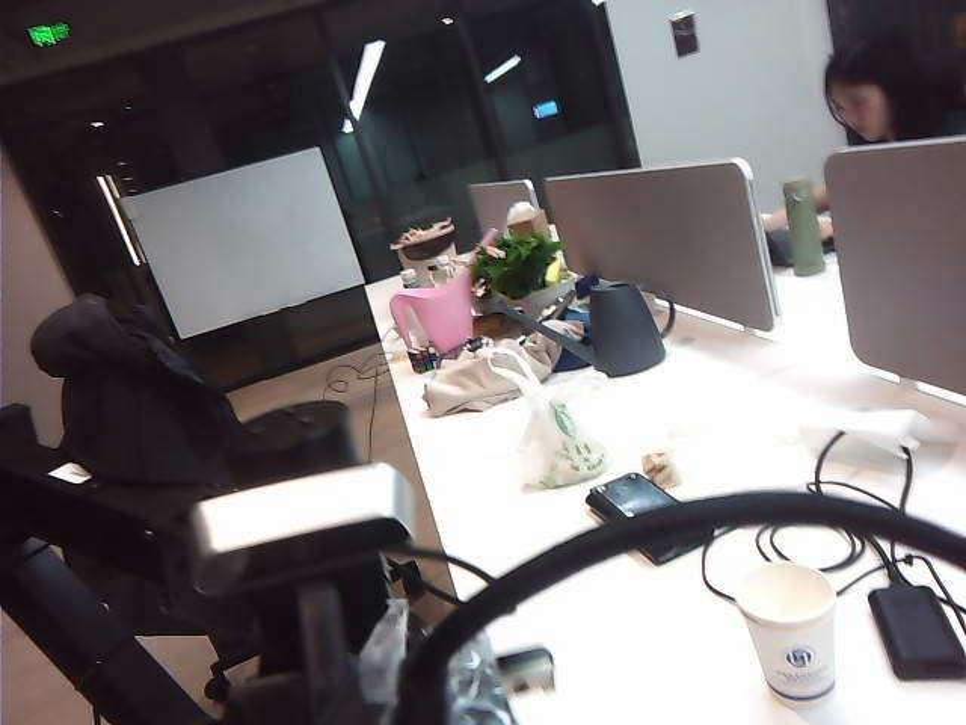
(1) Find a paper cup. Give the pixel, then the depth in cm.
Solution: <791, 627>, 51.5 cm
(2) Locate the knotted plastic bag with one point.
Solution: <554, 437>
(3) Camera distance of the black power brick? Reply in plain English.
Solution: The camera is 56.1 cm from the black power brick.
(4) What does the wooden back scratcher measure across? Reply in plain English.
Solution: I can't tell, because I don't see any wooden back scratcher.
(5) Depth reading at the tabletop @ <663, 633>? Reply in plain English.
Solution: Roughly 67.0 cm.
